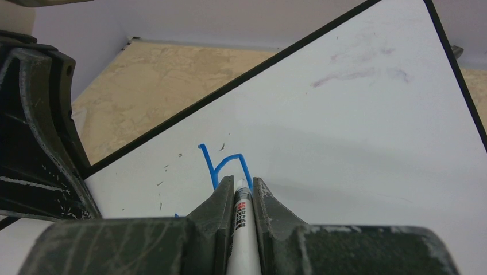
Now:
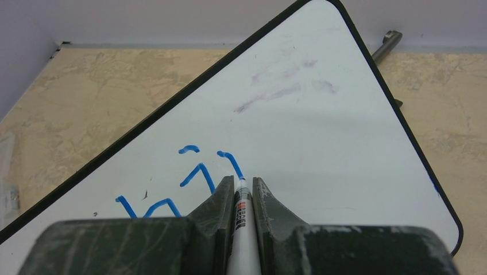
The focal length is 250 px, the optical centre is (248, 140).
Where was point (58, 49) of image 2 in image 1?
[128, 43]
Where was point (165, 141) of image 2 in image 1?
[245, 103]
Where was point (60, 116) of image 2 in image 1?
[125, 98]
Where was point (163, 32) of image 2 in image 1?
[224, 33]
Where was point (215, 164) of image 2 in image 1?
[283, 130]
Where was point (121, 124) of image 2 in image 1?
[177, 110]
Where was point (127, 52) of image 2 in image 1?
[188, 48]
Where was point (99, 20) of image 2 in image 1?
[169, 19]
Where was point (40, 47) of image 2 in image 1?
[115, 39]
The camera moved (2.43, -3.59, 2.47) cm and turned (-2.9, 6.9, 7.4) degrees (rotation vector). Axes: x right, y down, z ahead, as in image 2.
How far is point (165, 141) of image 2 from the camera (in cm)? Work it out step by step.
In image 1: (245, 103)
Lens distortion: small
With the camera's turn undone = (245, 103) rotated by (2.9, -6.9, -7.4) degrees = (209, 92)
Parallax in y = 92 − 141 = -49 px
Pixels from centre = 92 − 140 = -48 px
Depth = (focal length × move down − pixels from centre × move ahead) / parallax = (250 × (-3.59) − (-48) × 2.47) / (-49) = (-897.5 − (-118.56)) / (-49) = -778.94 / (-49) = 15.9 cm
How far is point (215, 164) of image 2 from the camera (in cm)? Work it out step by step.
In image 1: (283, 130)
Lens distortion: small
With the camera's turn undone = (283, 130) rotated by (2.9, -6.9, -7.4) degrees = (250, 115)
Parallax in y = 115 − 164 = -49 px
Pixels from centre = 115 − 140 = -25 px
Depth = (focal length × move down − pixels from centre × move ahead) / parallax = (250 × (-3.59) − (-25) × 2.47) / (-49) = (-897.5 − (-61.75)) / (-49) = -835.75 / (-49) = 17.1 cm
